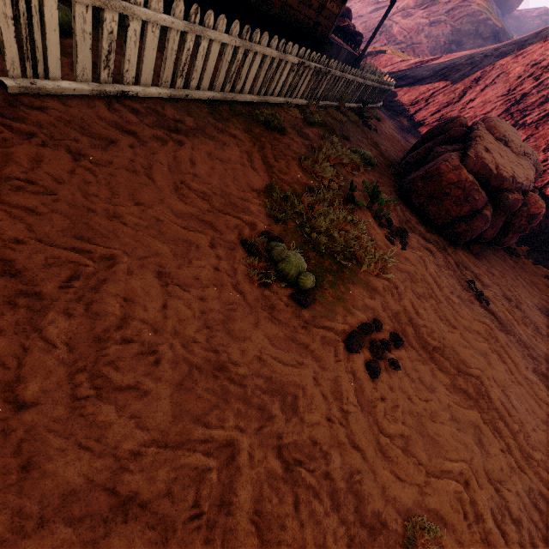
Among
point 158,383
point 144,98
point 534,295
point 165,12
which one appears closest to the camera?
point 158,383

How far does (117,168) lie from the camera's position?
2447mm

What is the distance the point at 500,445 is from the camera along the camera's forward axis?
2.61 metres

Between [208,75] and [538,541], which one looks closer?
[538,541]

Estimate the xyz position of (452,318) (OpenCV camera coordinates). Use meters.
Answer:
(2.43, 0.60, 3.75)

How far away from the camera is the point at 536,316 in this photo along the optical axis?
18.0ft

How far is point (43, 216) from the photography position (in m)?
1.83

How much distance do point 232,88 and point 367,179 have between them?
9.99 ft

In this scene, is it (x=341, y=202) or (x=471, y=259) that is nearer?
(x=341, y=202)

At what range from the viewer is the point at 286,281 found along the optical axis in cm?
250

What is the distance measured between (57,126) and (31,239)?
139 cm

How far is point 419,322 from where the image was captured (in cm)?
323

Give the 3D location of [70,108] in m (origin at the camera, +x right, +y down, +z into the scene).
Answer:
(-1.95, -1.59, 2.63)

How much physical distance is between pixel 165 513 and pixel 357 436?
4.22 feet

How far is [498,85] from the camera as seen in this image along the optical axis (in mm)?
12031

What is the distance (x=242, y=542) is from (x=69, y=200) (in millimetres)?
2370

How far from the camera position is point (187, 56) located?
3424mm

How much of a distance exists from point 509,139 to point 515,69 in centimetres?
1014

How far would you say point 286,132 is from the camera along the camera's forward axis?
16.0ft

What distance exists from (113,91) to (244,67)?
2243 millimetres

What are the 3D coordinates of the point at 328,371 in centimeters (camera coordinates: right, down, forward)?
(43, 77, 218)

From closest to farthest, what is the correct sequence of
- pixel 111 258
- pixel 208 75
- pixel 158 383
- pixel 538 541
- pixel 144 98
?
pixel 158 383 < pixel 111 258 < pixel 538 541 < pixel 144 98 < pixel 208 75

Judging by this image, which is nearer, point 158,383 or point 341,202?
point 158,383
